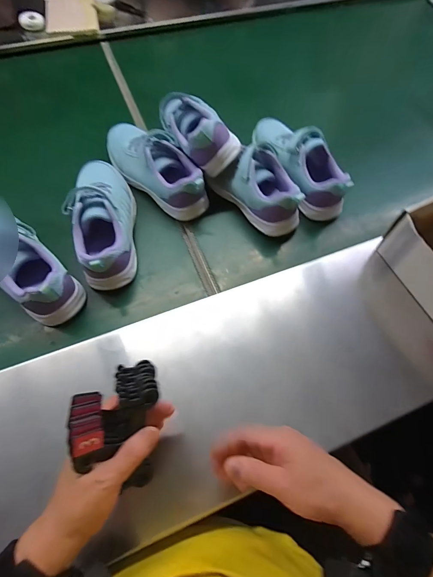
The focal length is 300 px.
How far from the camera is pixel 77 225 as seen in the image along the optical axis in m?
0.44

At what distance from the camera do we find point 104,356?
16.39 inches

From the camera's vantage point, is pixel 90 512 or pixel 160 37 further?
pixel 160 37

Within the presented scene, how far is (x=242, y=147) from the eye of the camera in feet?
1.64

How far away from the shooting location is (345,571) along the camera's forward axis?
0.743 ft

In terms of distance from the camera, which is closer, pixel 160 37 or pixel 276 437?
pixel 276 437

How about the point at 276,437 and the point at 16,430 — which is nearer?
the point at 276,437

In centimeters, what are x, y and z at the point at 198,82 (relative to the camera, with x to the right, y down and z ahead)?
(-5.0, -56.4, 82.6)

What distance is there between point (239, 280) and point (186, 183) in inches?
6.87

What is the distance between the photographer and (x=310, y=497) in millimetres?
246

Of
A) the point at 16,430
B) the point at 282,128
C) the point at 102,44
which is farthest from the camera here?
the point at 102,44

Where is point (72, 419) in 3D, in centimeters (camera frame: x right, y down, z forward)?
(-12.0, 10.9, 25.1)

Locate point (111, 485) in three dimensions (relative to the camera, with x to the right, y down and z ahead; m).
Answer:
(-0.087, 0.164, 0.250)

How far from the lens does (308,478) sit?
0.820ft

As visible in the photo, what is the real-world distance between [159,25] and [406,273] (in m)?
0.90

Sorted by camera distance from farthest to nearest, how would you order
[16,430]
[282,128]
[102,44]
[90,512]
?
[102,44], [282,128], [16,430], [90,512]

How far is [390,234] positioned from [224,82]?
66.6 centimetres

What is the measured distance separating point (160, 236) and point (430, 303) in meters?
0.43

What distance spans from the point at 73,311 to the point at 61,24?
2.580 feet

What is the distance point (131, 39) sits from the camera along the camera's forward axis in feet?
2.61

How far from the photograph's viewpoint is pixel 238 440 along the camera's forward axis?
0.29m

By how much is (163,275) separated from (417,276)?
1.249 ft

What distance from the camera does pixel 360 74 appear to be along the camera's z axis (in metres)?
0.78
